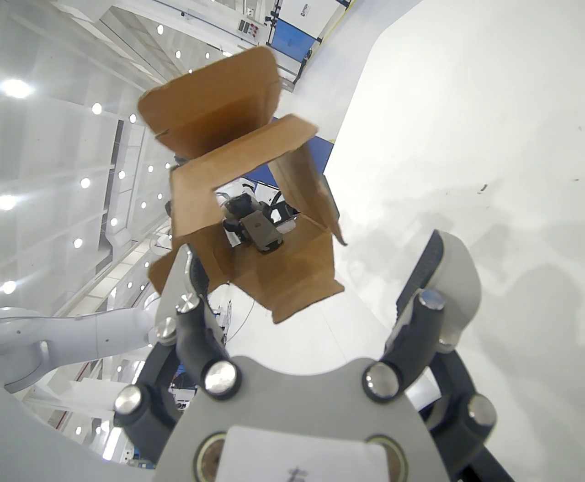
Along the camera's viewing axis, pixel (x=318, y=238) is 16 centimetres out.
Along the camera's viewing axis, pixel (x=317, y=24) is 411 centimetres out.
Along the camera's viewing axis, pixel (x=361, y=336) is 135 centimetres out.
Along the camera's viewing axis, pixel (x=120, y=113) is 479 centimetres out.
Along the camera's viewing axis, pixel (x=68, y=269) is 445 centimetres out.
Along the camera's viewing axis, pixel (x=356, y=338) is 138 centimetres out.
